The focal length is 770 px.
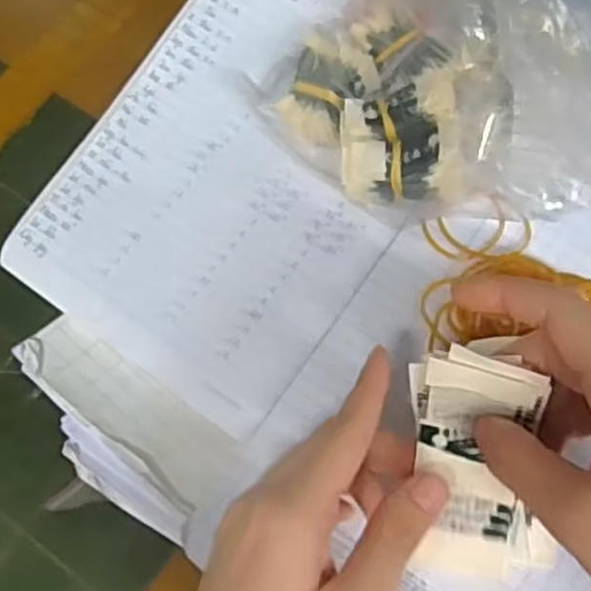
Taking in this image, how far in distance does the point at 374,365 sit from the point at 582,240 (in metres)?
0.143

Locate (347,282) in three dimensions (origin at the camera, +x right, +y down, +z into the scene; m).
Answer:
(0.025, -0.007, 0.377)

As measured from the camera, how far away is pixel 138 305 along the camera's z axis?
0.381m

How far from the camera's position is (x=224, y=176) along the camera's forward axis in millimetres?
401

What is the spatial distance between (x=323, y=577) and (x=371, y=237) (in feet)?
0.576

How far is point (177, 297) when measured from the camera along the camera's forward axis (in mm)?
380

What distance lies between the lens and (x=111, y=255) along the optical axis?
1.285 feet

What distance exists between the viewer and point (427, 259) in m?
0.377

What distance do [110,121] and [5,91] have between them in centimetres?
97.0

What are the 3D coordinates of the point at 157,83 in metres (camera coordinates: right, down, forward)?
(-0.077, -0.118, 0.417)

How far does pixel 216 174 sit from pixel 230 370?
0.108 metres

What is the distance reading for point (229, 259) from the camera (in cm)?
38.6

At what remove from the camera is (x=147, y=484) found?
13.45 inches

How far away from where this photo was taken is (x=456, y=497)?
28.8cm

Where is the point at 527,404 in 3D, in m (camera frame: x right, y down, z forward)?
(0.082, 0.038, 0.278)

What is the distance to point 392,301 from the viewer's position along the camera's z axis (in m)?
0.372

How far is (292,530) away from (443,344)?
0.142 meters
